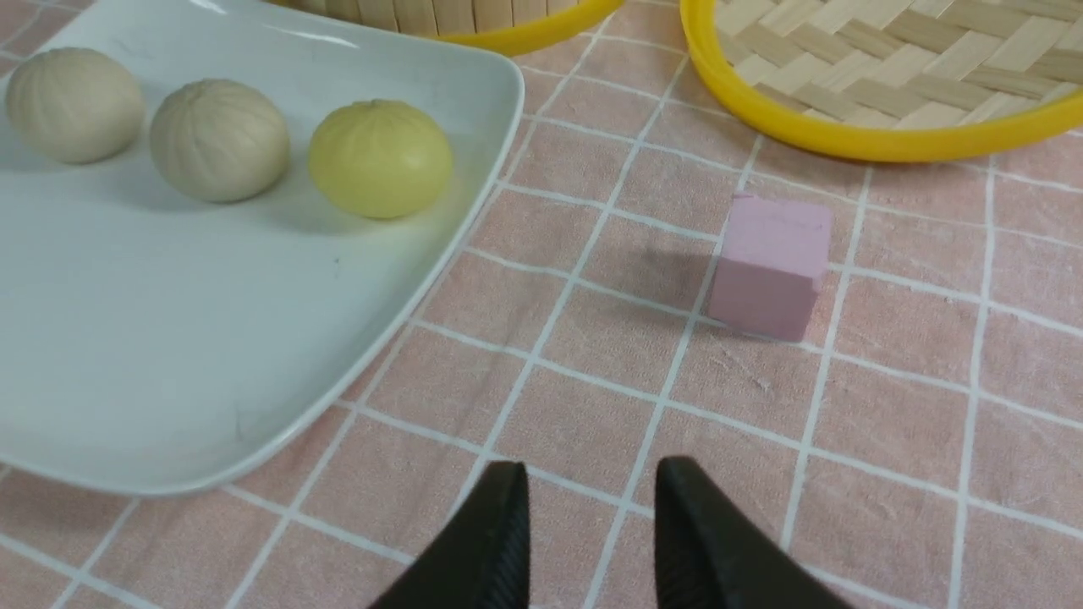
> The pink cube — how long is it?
4.8 cm
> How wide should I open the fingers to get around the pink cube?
3.4 cm
